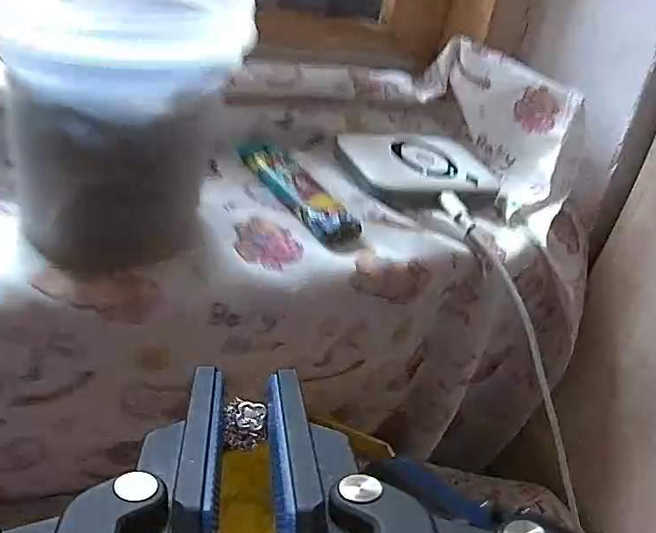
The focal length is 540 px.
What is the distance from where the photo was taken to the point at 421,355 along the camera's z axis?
0.314 m

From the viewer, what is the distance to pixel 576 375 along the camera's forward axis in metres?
0.347

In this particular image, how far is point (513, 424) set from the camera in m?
0.393

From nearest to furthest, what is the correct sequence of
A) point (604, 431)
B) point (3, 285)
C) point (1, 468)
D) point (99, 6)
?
point (99, 6) < point (3, 285) < point (1, 468) < point (604, 431)

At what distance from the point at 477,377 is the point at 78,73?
0.331 meters

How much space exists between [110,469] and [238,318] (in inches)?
4.67

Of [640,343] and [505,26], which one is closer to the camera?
[640,343]

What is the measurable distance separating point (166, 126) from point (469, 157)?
21.4 centimetres

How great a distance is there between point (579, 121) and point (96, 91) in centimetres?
27.4

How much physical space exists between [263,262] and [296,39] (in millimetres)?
171

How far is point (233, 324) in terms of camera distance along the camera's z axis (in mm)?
209

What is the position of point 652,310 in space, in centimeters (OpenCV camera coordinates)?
(20.7, 2.9, 29.5)

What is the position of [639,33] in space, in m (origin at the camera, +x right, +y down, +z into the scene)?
(0.201, -0.139, 0.272)

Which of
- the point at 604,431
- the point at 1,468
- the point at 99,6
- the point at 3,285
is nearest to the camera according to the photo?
the point at 99,6

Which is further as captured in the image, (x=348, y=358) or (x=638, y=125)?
(x=638, y=125)

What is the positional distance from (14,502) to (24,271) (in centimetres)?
14.4

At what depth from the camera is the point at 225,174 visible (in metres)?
0.269

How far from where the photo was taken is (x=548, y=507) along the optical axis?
33.4cm

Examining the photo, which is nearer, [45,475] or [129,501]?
[129,501]

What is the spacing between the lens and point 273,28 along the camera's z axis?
0.311 m

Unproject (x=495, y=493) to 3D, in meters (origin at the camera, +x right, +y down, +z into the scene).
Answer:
(0.121, 0.156, 0.338)

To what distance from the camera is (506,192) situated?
31.9cm

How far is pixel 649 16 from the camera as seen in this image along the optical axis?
0.263 meters
